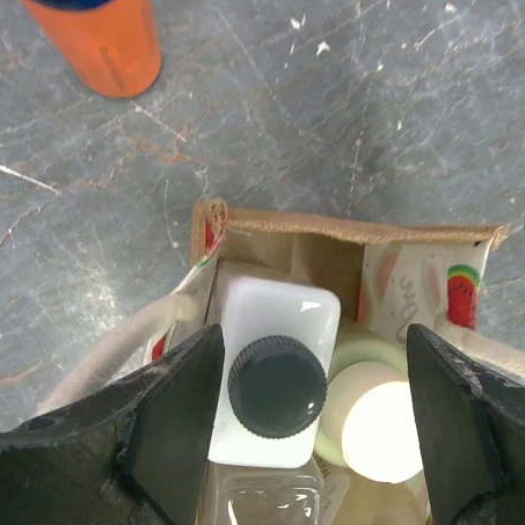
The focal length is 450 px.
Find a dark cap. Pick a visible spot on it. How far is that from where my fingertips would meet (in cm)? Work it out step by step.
Where the fingertips would meet: at (312, 334), depth ~ 14.9 cm
Dark cap: at (276, 387), depth ~ 15.9 cm
Forward = object depth - fingertip depth = 15.9 - 14.9 = 1.0 cm
Right of the fingertips ~ -1.3 cm
Down from the fingertips ~ 2.0 cm
Total distance = sqrt(forward**2 + right**2 + down**2) = sqrt(1.0**2 + (-1.3)**2 + 2.0**2) = 2.6 cm
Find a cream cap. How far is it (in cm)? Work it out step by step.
Location: (373, 431)
Edge pixels: (369, 362), (369, 478)
Size in pixels = 478 - 362 = 116 px
Real size ~ 5.1 cm
Distance = focal length * real size / size in pixels = 450 * 5.1 / 116 = 19.8 cm
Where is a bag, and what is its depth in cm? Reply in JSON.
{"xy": [348, 226], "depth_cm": 20.5}
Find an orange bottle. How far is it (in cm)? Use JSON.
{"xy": [99, 43], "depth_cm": 21.3}
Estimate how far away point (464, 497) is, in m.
0.09
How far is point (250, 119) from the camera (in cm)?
32.2
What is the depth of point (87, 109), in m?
0.29
